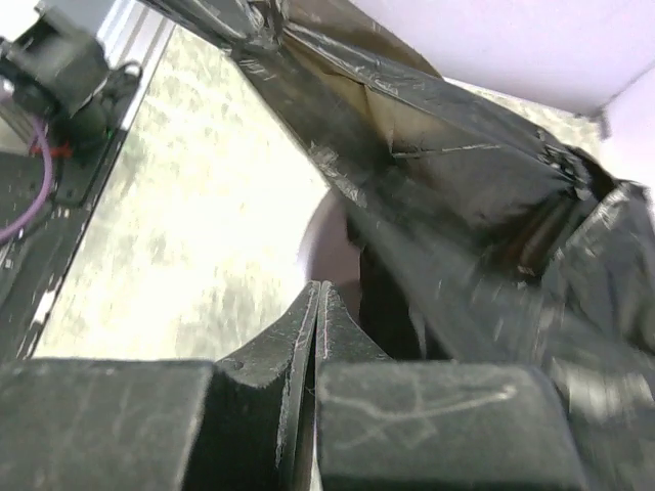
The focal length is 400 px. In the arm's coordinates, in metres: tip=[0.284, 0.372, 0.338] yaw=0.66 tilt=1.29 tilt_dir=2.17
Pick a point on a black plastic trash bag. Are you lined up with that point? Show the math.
Black plastic trash bag: at (519, 248)
Where the gripper would land if it went straight down: (270, 373)
Gap right in the picture ≈ 0.125 m
Gap up in the picture ≈ 0.049 m
Picture right, in the arm's axes = (cos(yaw), sin(yaw)) = (cos(0.66), sin(0.66)) = (0.790, 0.613)
Picture up, in the arm's axes = (-sin(yaw), cos(yaw)) = (-0.613, 0.790)
Move = gap right × picture right + gap up × picture up = 0.125 × (0.790, 0.613) + 0.049 × (-0.613, 0.790) = (0.069, 0.115) m
Target = tip + move = (0.284, 0.372) + (0.069, 0.115) = (0.353, 0.487) m
Distance to move = √(0.069² + 0.115²) = 0.134 m
Lined up (within 0.02 m)? 0.134 ≥ 0.02, so no
